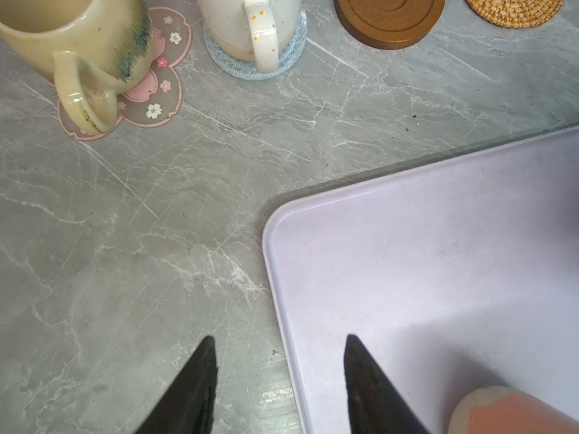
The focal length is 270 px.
Operator: What vertical offset, in the gripper frame, lies between the beige-yellow cup and the gripper's approach axis in m? Just the number. Count up as positive.
Robot: 0.117
Operator: What vertical offset, in the gripper frame, lies between the blue-grey coaster at [242, 69] and the gripper's approach axis in m? Just the number. Use signs: + is up.
Robot: 0.071
Operator: What vertical offset, in the gripper frame, lies between the pink flower coaster at [148, 105] and the gripper's approach axis in m? Just the number. Count up as positive.
Robot: 0.043
